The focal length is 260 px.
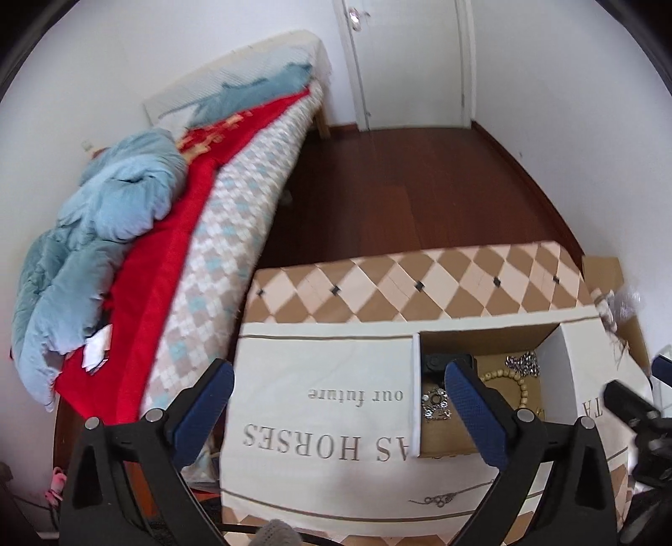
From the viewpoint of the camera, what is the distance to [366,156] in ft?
4.882

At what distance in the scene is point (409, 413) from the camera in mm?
254

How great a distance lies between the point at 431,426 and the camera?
9.43 inches

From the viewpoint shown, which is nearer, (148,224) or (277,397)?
(277,397)

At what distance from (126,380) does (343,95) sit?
205.4cm

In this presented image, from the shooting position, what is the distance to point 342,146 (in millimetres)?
1645

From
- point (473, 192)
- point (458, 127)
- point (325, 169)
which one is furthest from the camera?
point (458, 127)

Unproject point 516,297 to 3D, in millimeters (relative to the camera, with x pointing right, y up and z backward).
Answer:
(255, -18, -306)

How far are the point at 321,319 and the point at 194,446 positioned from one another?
284 millimetres

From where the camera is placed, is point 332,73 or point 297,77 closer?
point 297,77

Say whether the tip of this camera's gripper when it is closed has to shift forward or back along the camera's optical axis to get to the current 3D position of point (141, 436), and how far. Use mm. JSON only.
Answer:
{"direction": "back", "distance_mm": 80}

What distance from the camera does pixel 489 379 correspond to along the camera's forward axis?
0.250 metres

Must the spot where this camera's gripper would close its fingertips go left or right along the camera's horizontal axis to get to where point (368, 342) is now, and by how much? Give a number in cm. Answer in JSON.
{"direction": "right", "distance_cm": 3.7}

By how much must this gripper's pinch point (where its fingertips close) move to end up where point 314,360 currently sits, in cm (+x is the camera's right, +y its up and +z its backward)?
(-2.9, -6.0, -18.3)

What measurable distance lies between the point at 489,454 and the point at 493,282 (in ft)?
1.063

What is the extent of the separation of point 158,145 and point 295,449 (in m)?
0.998

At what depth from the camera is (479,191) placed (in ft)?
3.700

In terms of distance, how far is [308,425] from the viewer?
26.6cm

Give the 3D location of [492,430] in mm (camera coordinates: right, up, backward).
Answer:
(51, -48, -64)

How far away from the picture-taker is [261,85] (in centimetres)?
122.6

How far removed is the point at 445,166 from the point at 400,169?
0.280 m

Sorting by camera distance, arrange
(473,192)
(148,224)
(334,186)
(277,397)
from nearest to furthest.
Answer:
(277,397) → (148,224) → (473,192) → (334,186)

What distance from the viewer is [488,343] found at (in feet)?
0.804

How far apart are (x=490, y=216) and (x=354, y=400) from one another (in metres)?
1.106

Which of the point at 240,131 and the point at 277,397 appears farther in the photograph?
the point at 240,131

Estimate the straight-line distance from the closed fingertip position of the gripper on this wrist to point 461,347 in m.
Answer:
0.183

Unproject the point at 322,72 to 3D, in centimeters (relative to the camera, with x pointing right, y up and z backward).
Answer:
(-10.9, 149.2, -134.7)
